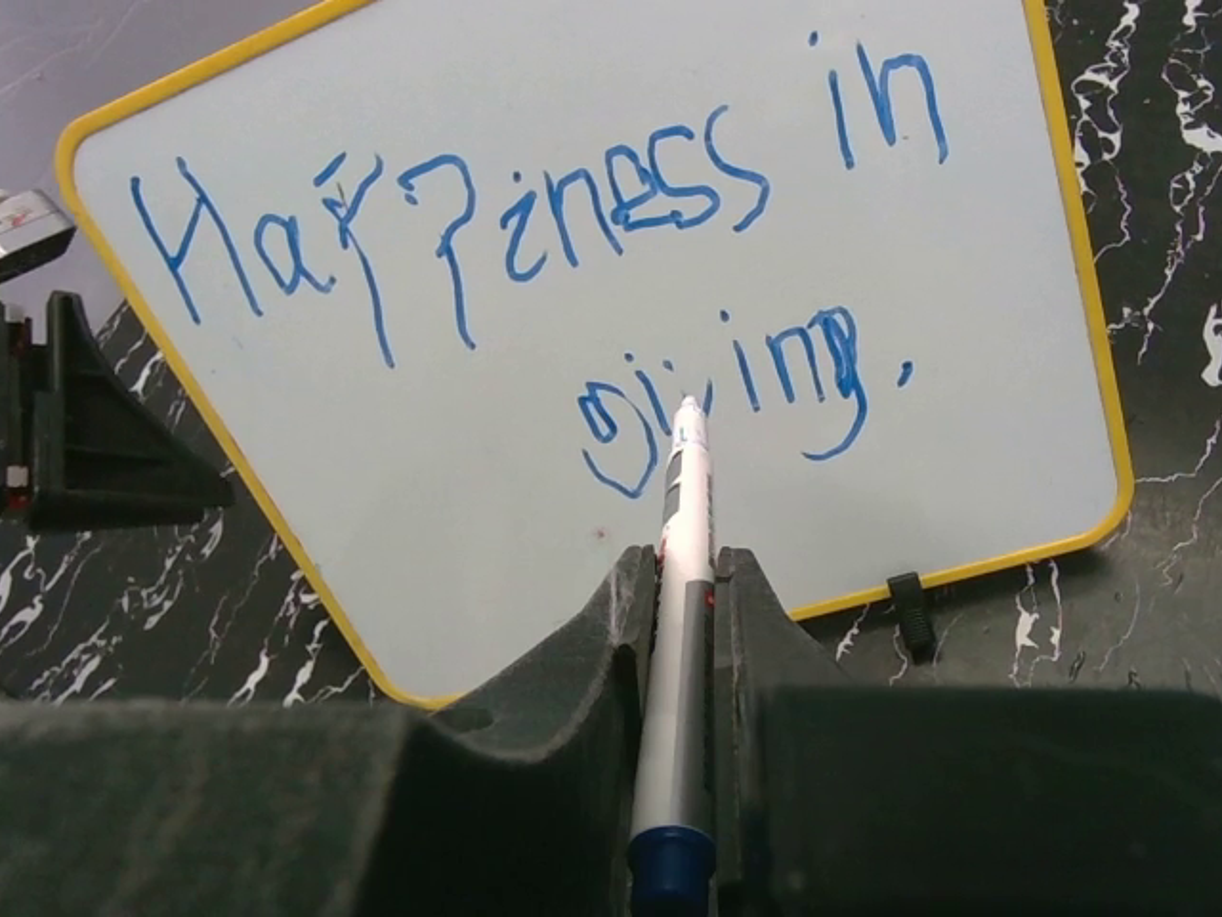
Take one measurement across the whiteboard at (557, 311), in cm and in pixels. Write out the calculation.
Real span ≈ 33.5 cm
Edge pixels: (194, 398), (1076, 188)
Span in pixels = √((1076 - 194)² + (398 - 188)²) = 907 px
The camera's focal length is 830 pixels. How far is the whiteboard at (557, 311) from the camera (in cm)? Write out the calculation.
Distance from the camera = focal length × real span / span in pixels = 830 × 33.5 / 907 = 30.7 cm
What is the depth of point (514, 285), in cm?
29.8
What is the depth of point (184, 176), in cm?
28.5
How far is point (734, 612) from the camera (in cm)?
10.6
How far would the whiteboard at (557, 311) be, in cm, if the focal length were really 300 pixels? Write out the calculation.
Distance from the camera = focal length × real span / span in pixels = 300 × 33.5 / 907 = 11.1 cm
